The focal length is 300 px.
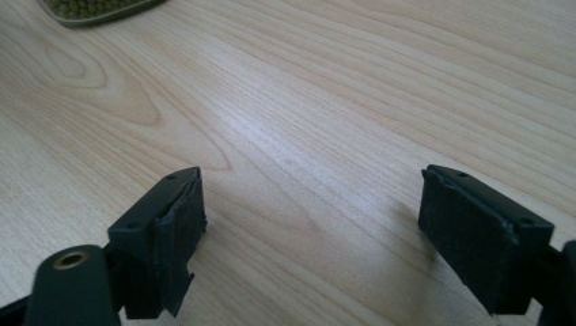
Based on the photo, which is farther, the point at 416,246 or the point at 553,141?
the point at 553,141

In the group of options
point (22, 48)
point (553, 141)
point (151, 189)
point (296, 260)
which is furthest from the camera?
point (22, 48)

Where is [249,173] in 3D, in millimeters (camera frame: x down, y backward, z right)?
(4, -116, -15)

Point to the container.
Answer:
[101, 7]

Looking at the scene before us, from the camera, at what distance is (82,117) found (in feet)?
0.425

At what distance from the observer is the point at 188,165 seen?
0.387ft

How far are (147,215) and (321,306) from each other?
0.061 m

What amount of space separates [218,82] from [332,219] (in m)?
0.083

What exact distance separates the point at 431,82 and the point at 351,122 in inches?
1.89

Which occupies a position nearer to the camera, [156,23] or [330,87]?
[330,87]

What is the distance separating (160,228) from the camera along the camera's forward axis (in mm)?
62

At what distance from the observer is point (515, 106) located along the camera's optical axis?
0.133m

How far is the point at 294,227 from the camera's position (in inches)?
4.15

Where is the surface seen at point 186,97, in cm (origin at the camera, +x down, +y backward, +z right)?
(-3.0, -13.5, -4.6)

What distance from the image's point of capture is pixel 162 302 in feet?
0.209

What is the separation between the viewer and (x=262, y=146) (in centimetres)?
12.3

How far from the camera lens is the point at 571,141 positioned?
4.88 inches

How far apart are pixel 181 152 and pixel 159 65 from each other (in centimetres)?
5.4
